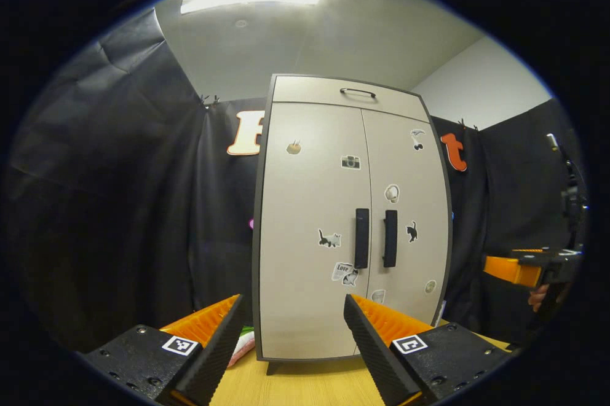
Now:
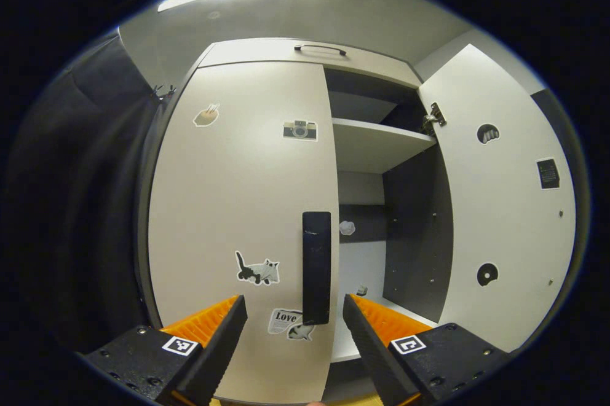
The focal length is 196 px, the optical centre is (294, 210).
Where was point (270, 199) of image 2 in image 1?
[336, 202]
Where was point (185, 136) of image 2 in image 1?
[281, 160]
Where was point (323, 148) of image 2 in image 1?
[363, 175]
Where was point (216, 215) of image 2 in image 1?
[307, 210]
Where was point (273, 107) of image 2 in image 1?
[334, 145]
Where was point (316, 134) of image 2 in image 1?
[359, 165]
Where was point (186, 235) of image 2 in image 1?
[288, 220]
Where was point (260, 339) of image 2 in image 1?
[324, 285]
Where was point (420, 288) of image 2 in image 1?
hidden
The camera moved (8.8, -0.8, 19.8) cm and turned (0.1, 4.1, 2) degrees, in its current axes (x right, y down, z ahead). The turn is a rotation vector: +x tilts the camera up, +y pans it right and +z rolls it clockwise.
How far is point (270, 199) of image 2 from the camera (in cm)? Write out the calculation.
In image 1: (336, 202)
Lens distortion: small
Corrected for the turn = (336, 202) rotated by (-0.1, -4.1, -2) degrees = (321, 201)
Disparity in x = 321 - 270 = 51 px
Pixels from centre = 321 - 294 = 27 px
Depth = (focal length * move right - pixels from centre * move ahead) / disparity = (196 * 8.8 - 27 * 19.8) / 51 = (1724.8 - 534.6) / 51 = 1190.2 / 51 = 23.3 cm
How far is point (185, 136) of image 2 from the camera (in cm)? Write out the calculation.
In image 1: (281, 160)
Lens distortion: too large to triangulate
Depth: about 22.6 cm
